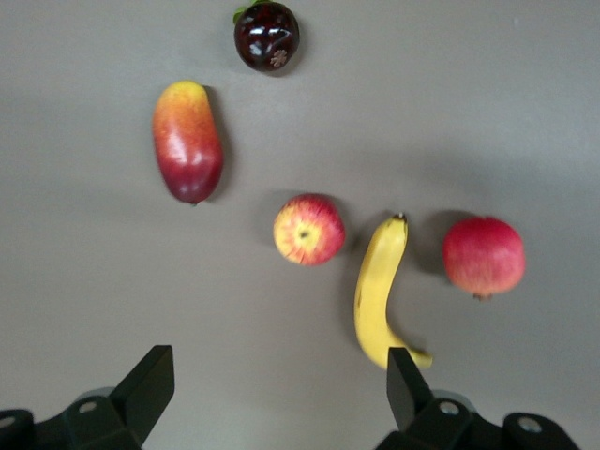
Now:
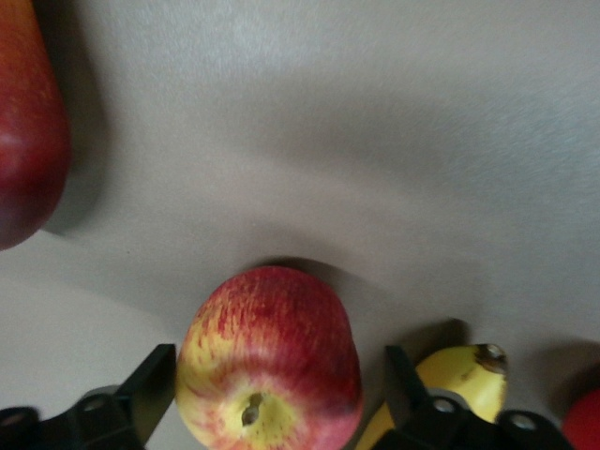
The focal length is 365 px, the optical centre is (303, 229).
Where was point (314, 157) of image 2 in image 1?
[313, 149]
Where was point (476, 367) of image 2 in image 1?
[393, 221]
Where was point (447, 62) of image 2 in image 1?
[354, 106]
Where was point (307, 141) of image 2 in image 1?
[309, 143]
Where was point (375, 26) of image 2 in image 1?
[326, 99]
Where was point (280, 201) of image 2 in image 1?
[302, 169]
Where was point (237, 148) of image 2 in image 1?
[283, 151]
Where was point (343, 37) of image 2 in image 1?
[316, 104]
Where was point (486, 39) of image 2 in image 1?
[365, 96]
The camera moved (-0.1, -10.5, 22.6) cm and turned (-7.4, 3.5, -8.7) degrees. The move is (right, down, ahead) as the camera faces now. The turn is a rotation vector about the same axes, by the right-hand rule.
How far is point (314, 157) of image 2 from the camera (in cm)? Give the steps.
Match in image 1: (313, 149)
Lens distortion: small
Corrected for the turn = (313, 149) rotated by (7.4, -3.5, 8.7) degrees = (307, 99)
Parallax in y = 99 - 157 = -58 px
Pixels from centre = 99 - 229 = -130 px
Depth = (focal length * move down - pixels from centre * move ahead) / parallax = (365 * (-10.5) - (-130) * 22.6) / (-58) = (-3832.5 - (-2938)) / (-58) = -894.5 / (-58) = 15.4 cm
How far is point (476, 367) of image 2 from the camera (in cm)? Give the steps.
Match in image 1: (393, 221)
Lens distortion: small
Corrected for the turn = (393, 221) rotated by (7.4, -3.5, 8.7) degrees = (374, 186)
Parallax in y = 186 - 367 = -181 px
Pixels from centre = 186 - 229 = -43 px
Depth = (focal length * move down - pixels from centre * move ahead) / parallax = (365 * (-10.5) - (-43) * 22.6) / (-181) = (-3832.5 - (-971.8)) / (-181) = -2860.7 / (-181) = 15.8 cm
